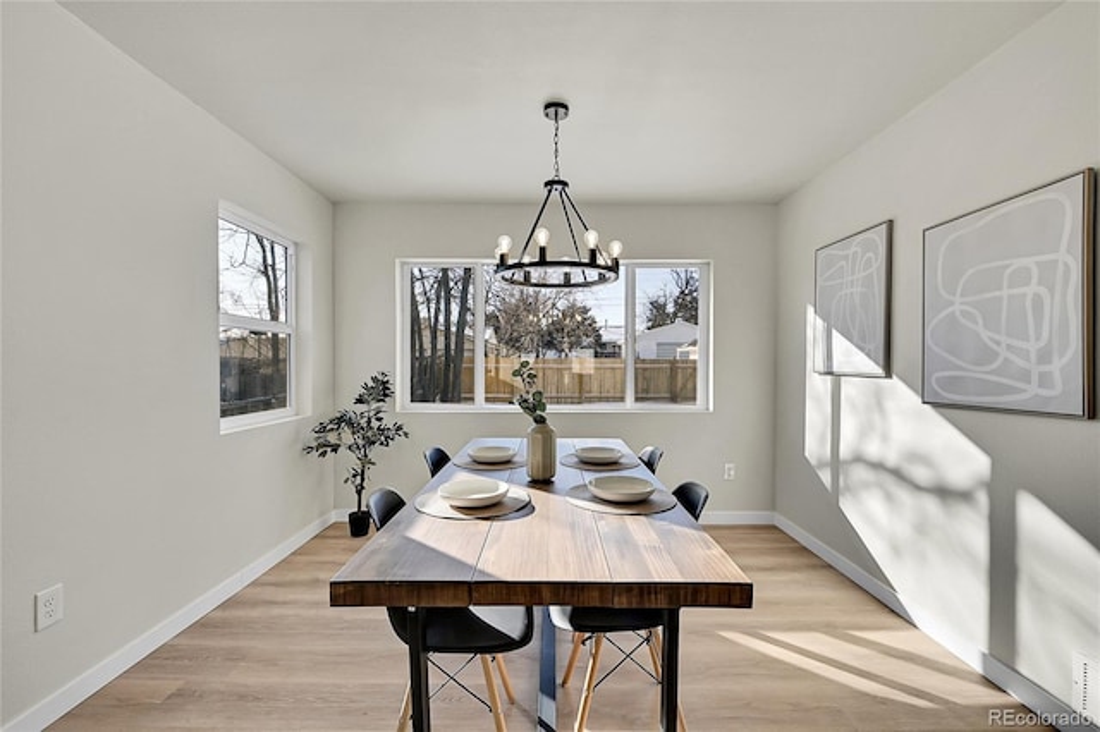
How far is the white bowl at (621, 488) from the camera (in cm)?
205.5
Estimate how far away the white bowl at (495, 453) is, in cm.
269.9
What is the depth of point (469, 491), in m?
2.004
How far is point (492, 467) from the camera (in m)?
2.646
